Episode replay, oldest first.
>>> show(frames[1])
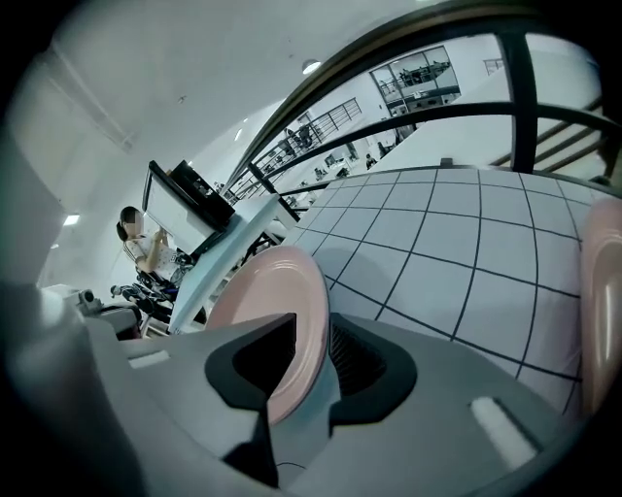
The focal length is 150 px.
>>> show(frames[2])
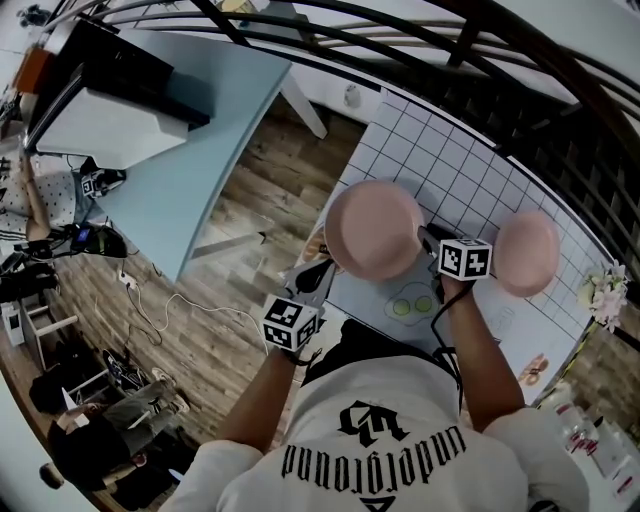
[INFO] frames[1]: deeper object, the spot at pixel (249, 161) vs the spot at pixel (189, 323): spot at pixel (249, 161)
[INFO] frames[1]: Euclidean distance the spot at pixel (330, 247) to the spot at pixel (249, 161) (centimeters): 104.9
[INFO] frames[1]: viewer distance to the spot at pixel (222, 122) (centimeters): 260.6
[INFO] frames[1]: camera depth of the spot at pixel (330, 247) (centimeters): 22.7
